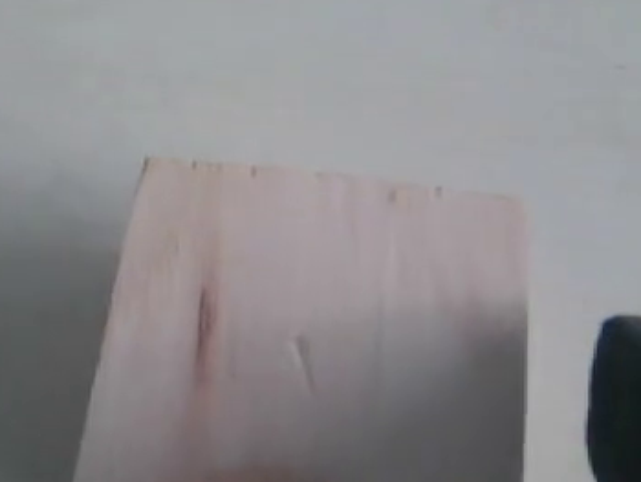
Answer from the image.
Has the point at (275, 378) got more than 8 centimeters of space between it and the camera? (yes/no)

yes

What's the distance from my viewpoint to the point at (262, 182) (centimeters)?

13.9 centimeters from the camera.

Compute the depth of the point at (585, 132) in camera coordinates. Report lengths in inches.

The depth is 8.3 inches.

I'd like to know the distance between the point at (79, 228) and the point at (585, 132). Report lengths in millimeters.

My estimate is 117 millimeters.

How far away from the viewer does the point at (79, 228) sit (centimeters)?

About 20.3 centimeters from the camera.

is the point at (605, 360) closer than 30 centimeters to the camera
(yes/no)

yes

